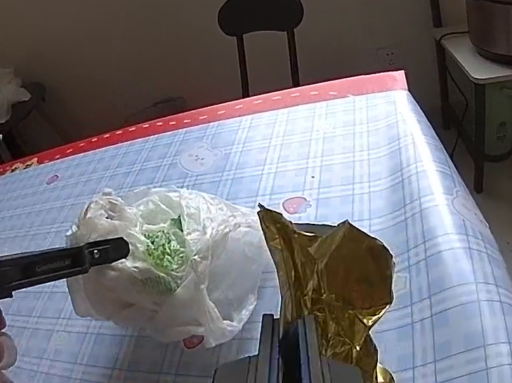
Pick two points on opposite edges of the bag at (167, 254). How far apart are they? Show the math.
Real span ≈ 12.8 cm
Edge pixels: (139, 334), (191, 189)
Apparent span = √((191 - 139)² + (334 - 189)²) = 154 px
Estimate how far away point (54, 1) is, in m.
1.18
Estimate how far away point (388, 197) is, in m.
0.39
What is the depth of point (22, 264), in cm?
22.2
